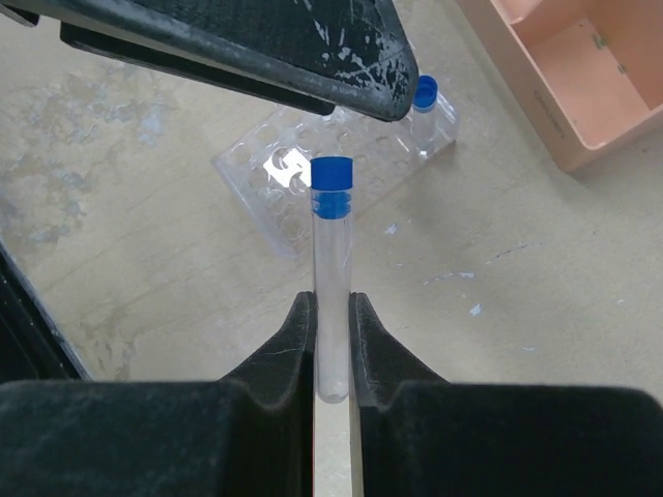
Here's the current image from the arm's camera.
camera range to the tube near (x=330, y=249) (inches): 5.4
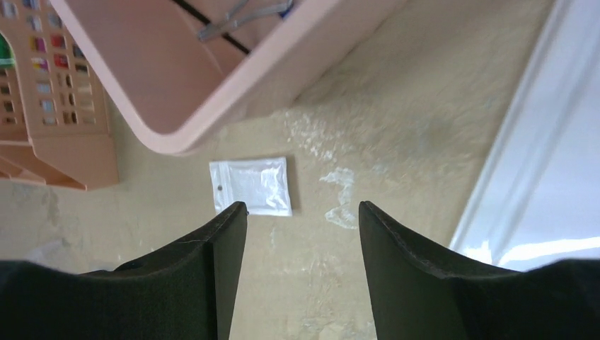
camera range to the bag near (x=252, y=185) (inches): 12.8
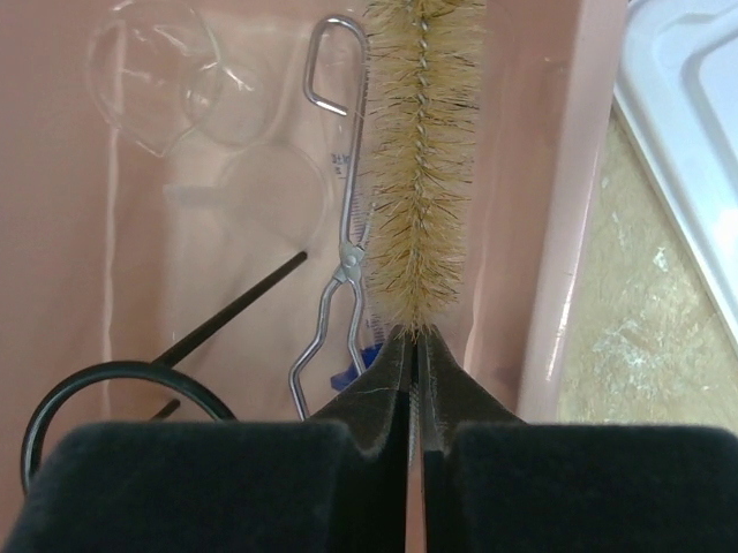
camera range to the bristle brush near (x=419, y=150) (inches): 5.2
